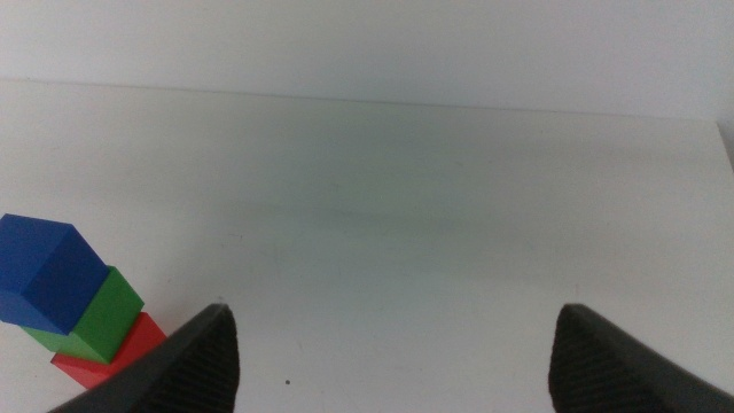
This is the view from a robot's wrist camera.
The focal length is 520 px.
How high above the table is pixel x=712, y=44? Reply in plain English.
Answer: Its height is 9.1 cm.
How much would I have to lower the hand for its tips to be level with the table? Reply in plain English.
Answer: The tips are 27.2 cm up.
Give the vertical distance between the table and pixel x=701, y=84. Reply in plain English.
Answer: Its height is 4.6 cm.
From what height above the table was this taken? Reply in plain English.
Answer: The camera is at 38.3 cm.
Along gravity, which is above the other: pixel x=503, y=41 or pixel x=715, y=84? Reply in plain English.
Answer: Pixel x=503, y=41 is higher.
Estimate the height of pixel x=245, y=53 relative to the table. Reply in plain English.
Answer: It's 6.0 cm up.
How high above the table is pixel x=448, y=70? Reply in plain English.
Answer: It's 4.9 cm up.
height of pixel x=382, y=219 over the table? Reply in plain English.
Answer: Its height is 0.0 cm.
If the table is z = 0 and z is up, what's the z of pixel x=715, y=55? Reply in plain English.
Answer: Its height is 7.9 cm.
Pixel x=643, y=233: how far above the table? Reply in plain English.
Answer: Its height is 0.0 cm.
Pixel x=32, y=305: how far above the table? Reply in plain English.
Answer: Its height is 13.8 cm.
